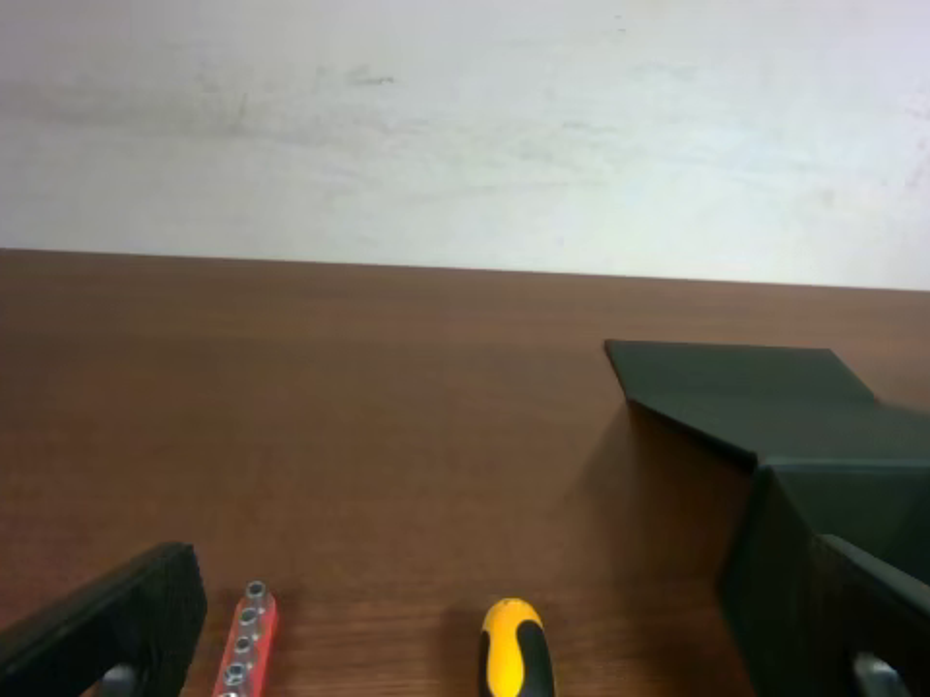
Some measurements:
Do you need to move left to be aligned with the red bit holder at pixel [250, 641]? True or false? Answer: True
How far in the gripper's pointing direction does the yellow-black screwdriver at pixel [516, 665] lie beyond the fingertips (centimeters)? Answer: 8.8 centimeters in the pointing direction.
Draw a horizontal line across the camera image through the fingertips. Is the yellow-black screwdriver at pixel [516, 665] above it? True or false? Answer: False.
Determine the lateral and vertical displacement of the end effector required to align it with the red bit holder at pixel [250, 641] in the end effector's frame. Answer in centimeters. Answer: Go 10.0 centimeters left and 14.2 centimeters down.
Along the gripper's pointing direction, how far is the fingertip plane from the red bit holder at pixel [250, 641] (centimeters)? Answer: About 10.1 centimeters.
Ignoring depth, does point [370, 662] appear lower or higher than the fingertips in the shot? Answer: Point [370, 662] is lower in the shot.
